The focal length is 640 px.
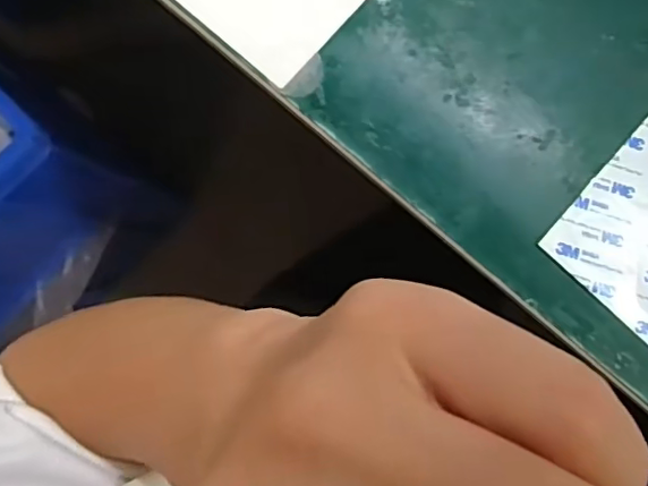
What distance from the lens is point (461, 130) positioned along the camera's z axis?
0.334 meters

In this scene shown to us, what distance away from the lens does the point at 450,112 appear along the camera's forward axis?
13.21 inches

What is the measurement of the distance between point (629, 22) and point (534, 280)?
0.156 m

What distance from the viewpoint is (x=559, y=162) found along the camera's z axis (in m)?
0.327

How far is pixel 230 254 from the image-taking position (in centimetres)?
118.2

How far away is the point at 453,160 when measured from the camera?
1.093ft

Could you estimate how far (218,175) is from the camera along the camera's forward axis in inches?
45.79

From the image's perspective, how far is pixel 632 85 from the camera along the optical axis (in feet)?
1.080

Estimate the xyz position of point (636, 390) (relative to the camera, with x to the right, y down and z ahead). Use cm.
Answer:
(16.2, 7.6, 31.4)

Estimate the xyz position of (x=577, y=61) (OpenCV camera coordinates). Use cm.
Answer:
(14.1, -10.1, 33.4)

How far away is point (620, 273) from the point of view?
12.54 inches

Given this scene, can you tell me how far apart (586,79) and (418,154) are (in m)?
0.104

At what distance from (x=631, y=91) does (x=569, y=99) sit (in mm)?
36

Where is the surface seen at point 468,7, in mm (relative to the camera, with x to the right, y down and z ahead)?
(80, -129, 337)

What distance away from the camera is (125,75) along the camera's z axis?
44.59 inches

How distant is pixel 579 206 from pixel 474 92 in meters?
0.084

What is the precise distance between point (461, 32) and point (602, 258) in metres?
0.144

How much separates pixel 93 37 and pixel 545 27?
3.071 feet
